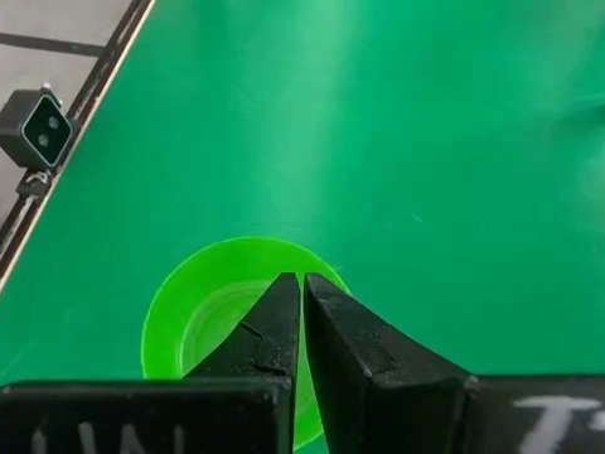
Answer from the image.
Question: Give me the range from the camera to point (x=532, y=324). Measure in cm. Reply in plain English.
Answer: The distance from the camera to point (x=532, y=324) is 28.5 centimeters.

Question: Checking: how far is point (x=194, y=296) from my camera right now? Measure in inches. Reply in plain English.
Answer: In camera coordinates, point (x=194, y=296) has a depth of 10.3 inches.

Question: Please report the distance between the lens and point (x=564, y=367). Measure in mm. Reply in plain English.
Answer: The depth of point (x=564, y=367) is 272 millimeters.

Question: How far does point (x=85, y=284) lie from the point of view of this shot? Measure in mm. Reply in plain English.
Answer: The distance between the lens and point (x=85, y=284) is 289 millimeters.

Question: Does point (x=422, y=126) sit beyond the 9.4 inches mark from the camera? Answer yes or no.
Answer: yes

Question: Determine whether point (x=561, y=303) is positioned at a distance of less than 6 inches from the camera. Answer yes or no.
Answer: no

